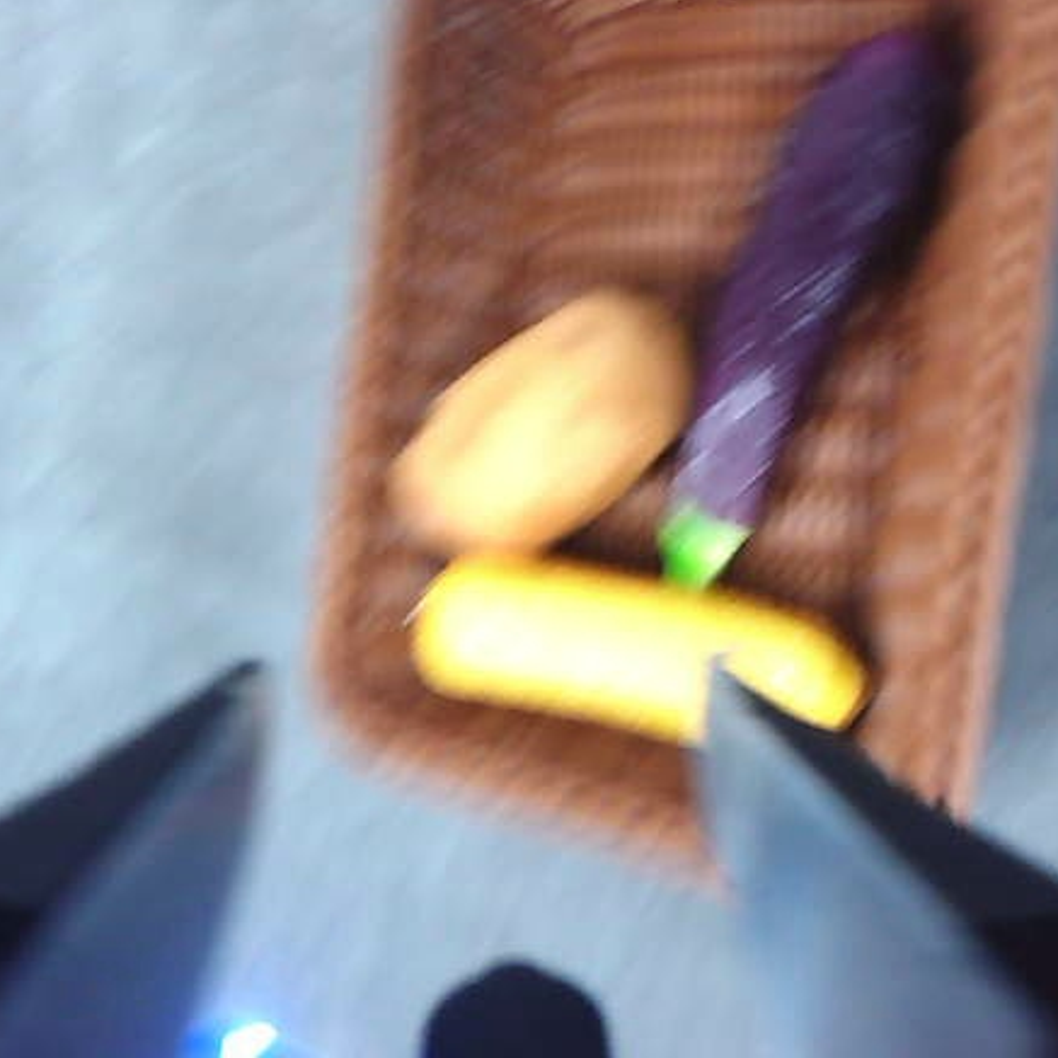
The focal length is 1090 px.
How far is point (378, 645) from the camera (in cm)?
35.8
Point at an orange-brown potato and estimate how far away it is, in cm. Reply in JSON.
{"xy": [545, 420], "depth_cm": 30.7}
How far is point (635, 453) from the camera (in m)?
0.314
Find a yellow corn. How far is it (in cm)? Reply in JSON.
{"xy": [630, 647], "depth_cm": 31.3}
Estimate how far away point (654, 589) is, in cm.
32.0
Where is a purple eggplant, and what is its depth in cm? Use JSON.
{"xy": [814, 284], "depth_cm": 30.2}
